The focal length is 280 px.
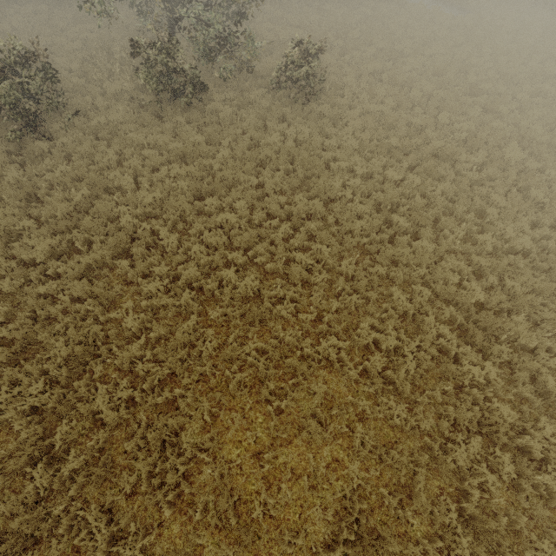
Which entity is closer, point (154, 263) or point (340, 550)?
point (340, 550)

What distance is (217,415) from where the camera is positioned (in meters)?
6.21

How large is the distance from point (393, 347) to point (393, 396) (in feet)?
3.80

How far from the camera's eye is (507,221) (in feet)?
31.3

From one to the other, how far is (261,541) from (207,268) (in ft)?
20.1

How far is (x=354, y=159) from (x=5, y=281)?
481 inches

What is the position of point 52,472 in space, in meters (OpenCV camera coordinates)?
(-4.41, 3.80, 5.43)

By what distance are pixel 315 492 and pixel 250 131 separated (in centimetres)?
1195

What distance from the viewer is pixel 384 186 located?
10555 mm

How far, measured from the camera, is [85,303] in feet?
22.9

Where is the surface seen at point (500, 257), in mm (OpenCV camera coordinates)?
(7183, -658, 8961)

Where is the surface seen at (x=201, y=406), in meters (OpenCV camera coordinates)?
(-1.72, 2.86, 6.21)

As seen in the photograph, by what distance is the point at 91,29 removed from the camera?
17109 mm

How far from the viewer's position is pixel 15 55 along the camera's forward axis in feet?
33.5

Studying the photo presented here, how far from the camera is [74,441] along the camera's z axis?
582 cm

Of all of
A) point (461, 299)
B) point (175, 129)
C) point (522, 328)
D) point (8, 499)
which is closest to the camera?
point (8, 499)

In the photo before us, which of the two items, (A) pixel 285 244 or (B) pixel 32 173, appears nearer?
(A) pixel 285 244

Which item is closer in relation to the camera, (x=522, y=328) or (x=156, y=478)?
(x=156, y=478)

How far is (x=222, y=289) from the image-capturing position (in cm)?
759

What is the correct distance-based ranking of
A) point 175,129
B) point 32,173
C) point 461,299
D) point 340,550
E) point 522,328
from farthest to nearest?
point 175,129, point 32,173, point 461,299, point 522,328, point 340,550

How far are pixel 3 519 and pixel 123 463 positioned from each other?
212 centimetres

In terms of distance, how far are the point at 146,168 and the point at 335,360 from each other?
950cm

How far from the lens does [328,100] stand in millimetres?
13492
